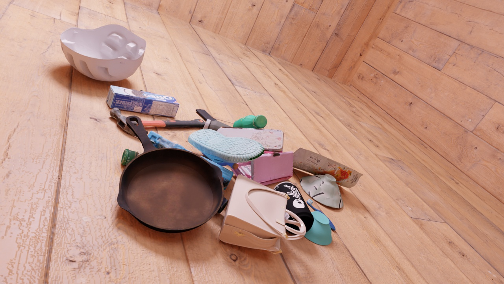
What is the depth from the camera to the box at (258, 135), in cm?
118.0
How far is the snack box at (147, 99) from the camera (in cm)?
118.7
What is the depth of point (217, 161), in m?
1.06
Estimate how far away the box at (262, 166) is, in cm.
114.0
